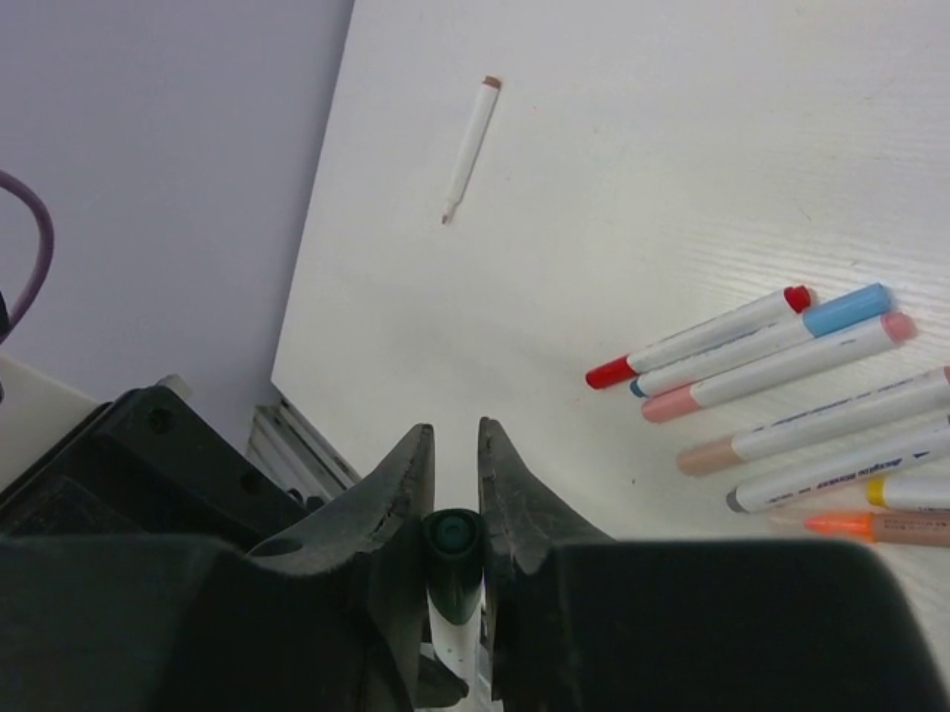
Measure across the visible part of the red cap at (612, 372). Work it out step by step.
Physical size ≈ 2.6 cm
Edge pixels: (587, 384), (628, 366)
Size in the image = √((628 - 587)² + (384 - 366)²) = 45 px
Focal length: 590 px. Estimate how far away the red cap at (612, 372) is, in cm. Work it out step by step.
Depth = focal length × physical size / size in the image = 590 × 2.6 / 45 = 34.1 cm
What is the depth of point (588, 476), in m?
0.338
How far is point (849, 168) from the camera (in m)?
0.247
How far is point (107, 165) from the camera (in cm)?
55.5
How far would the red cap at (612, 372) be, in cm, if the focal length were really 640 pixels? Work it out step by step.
Depth = focal length × physical size / size in the image = 640 × 2.6 / 45 = 37.0 cm
